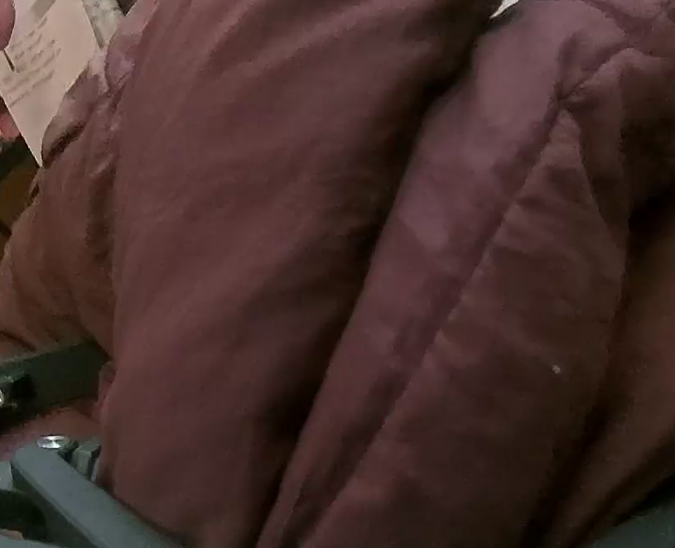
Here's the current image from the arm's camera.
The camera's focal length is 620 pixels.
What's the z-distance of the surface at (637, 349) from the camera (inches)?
Around 2.9 inches.
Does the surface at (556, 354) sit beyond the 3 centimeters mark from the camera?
Yes.
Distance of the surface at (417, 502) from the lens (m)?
Around 0.067 meters.
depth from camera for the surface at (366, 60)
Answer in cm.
Around 7.9 centimeters.
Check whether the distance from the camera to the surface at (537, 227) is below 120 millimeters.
Yes.
